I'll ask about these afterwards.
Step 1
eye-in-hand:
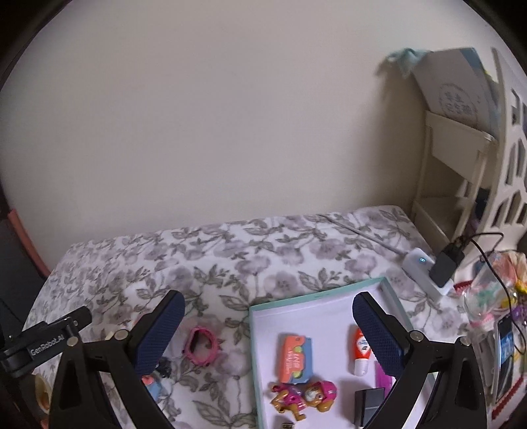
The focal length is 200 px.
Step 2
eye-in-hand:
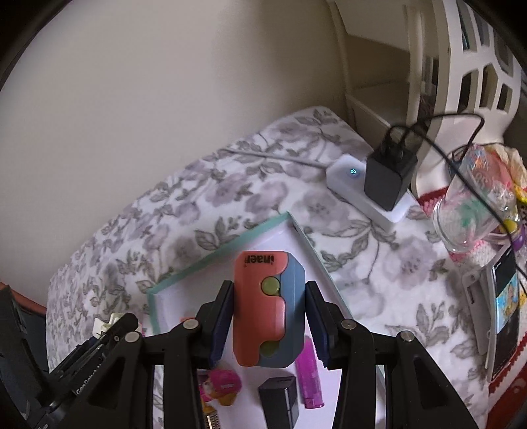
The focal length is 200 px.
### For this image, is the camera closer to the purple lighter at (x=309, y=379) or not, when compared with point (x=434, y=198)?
yes

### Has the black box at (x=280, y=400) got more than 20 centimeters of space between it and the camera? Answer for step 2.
no

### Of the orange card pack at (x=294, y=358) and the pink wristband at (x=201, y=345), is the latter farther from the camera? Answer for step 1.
yes

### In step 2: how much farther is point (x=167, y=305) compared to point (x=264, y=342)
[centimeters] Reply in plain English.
Estimated 16.3 centimeters.

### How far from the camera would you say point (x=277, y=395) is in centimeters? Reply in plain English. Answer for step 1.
Close to 18.8 centimeters.

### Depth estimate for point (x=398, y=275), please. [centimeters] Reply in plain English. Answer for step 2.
Depth: 19.0 centimeters.

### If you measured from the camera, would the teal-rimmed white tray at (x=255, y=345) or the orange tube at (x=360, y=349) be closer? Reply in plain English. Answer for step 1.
The orange tube, by the look of it.

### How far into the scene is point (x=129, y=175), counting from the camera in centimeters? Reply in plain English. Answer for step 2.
37.8 centimeters or so.

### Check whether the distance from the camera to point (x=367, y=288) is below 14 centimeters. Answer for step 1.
no

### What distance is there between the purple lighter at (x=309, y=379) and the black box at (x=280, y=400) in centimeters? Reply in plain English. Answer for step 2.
I get 4.1 centimeters.

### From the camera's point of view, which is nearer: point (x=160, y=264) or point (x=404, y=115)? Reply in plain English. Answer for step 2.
It looks like point (x=160, y=264) is nearer.

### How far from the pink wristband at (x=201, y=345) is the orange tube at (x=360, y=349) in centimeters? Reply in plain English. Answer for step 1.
It's about 23.8 centimeters.

